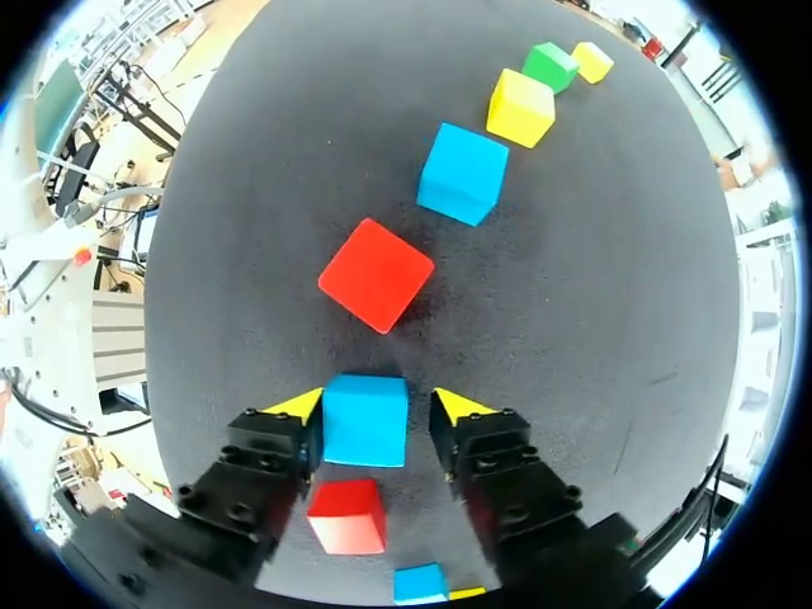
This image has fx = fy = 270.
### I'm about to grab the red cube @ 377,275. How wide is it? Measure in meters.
About 0.030 m

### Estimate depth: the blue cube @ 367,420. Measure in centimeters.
About 8.5 cm

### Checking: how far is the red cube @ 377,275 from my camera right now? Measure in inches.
About 3.5 in

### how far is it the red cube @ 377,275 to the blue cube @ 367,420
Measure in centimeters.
About 4.9 cm

